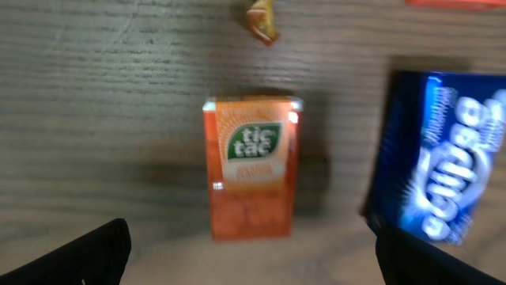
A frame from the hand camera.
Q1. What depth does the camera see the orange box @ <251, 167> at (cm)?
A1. Around 10.3 centimetres

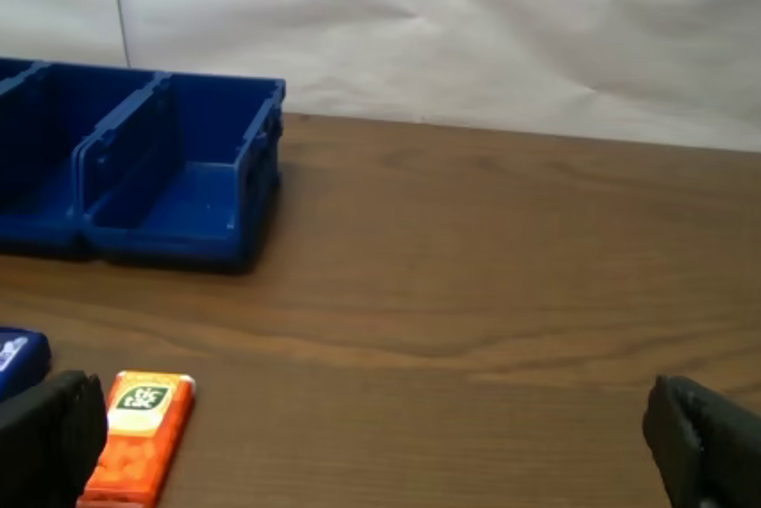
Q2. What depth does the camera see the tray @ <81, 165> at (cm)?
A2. Around 34.4 centimetres

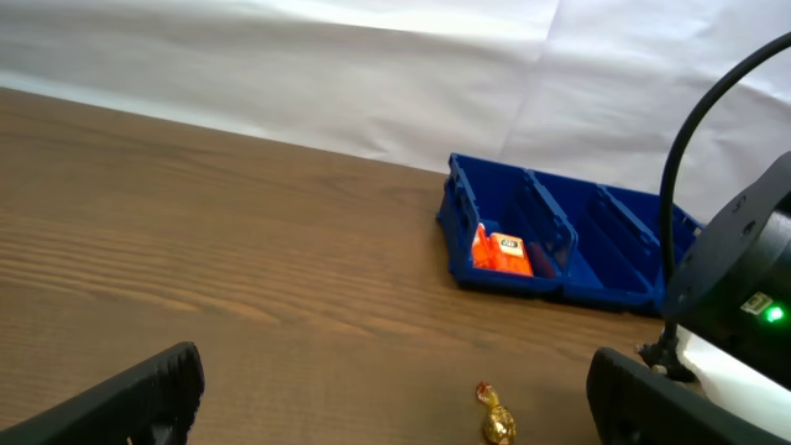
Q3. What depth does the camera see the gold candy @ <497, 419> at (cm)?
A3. Around 26.9 centimetres

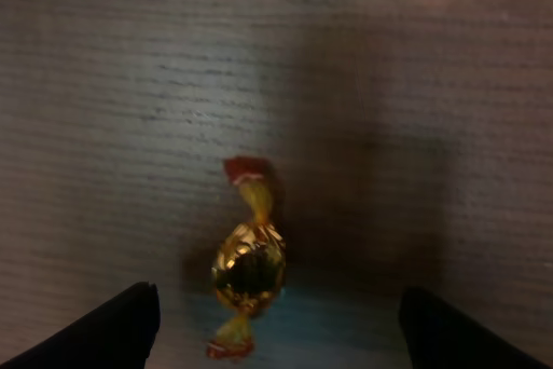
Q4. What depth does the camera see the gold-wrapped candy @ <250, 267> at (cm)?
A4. Around 9.4 centimetres

